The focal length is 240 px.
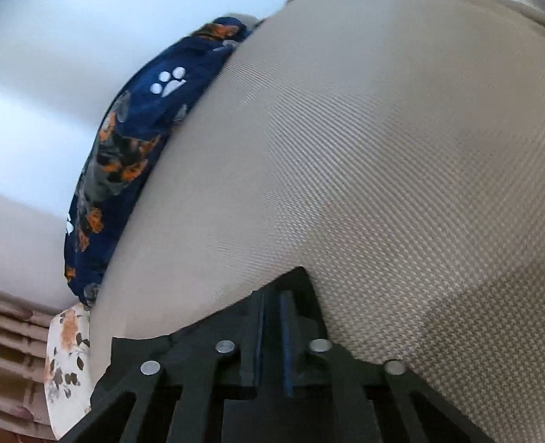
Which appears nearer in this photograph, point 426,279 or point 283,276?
point 426,279

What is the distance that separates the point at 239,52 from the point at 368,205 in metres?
0.40

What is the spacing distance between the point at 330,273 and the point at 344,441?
0.310 feet

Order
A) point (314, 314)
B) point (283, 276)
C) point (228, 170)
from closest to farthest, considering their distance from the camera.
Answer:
point (314, 314)
point (283, 276)
point (228, 170)

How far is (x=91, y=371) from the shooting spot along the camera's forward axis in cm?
55.3

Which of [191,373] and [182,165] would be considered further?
[182,165]

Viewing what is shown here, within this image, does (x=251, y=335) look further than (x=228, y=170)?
No

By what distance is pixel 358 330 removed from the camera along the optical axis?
106 millimetres

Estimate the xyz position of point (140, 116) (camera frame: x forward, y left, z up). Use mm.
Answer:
(380, 244, 199)

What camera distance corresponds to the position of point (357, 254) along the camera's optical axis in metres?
0.12

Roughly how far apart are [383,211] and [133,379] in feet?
0.43

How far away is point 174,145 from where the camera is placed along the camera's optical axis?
1.338 ft

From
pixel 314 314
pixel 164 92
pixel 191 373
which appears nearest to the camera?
pixel 191 373

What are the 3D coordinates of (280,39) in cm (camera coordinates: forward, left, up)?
(27.9, -1.0, 26.0)

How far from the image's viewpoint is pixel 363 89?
153mm

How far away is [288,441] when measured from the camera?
8.9 cm

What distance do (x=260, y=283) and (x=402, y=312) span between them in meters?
0.09

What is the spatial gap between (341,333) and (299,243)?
60 mm

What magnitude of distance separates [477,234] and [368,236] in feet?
0.19

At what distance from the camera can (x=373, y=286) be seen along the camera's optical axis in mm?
110

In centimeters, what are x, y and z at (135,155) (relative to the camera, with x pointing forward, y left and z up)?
(42.3, 27.2, 13.5)

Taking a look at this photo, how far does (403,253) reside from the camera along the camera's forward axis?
0.10m

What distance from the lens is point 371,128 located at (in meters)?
0.14
